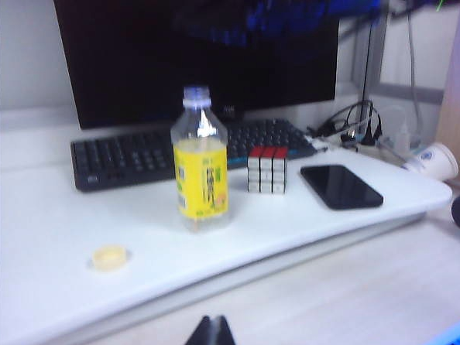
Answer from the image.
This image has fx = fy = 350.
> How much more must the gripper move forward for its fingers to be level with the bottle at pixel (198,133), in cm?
30.5 cm
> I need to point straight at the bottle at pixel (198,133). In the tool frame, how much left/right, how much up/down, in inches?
2.0 in to the left; 2.3 in down
